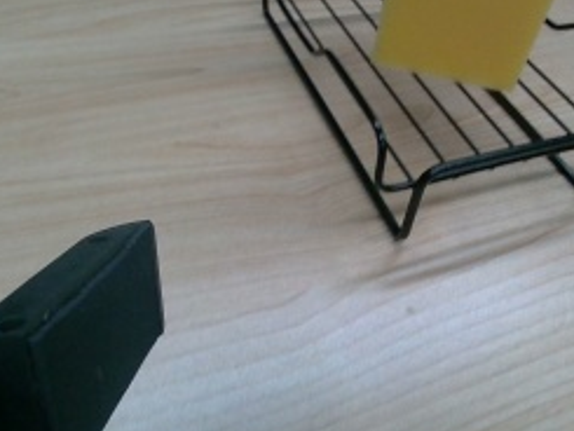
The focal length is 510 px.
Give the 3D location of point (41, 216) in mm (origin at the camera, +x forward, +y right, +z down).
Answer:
(218, -100, 0)

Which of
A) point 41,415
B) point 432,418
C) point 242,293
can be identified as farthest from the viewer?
point 242,293

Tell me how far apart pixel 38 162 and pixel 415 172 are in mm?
175

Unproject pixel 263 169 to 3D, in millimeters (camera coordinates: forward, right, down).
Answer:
(242, -10, -22)

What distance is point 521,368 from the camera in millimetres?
185

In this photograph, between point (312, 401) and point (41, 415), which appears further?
point (312, 401)

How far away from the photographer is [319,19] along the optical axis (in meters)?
0.335

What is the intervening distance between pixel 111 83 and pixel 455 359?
218mm

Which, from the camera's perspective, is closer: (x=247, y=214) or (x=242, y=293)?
(x=242, y=293)

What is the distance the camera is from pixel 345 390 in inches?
6.98

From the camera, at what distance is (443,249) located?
0.716ft

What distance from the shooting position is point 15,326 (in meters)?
0.064

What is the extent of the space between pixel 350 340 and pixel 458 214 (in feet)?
0.277

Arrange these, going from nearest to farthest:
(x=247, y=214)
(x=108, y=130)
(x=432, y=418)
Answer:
(x=432, y=418)
(x=247, y=214)
(x=108, y=130)

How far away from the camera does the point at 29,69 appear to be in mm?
280

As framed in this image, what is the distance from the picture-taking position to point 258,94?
11.00 inches

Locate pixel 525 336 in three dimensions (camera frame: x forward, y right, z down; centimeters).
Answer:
(19.3, 9.5, 4.8)

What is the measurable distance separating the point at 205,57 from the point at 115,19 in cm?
6.5

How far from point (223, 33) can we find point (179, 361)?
8.27 inches

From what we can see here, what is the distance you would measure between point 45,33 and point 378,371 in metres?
0.263

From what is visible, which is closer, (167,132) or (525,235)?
(525,235)

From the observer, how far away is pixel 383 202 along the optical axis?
8.98 inches

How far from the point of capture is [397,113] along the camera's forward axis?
0.910 feet
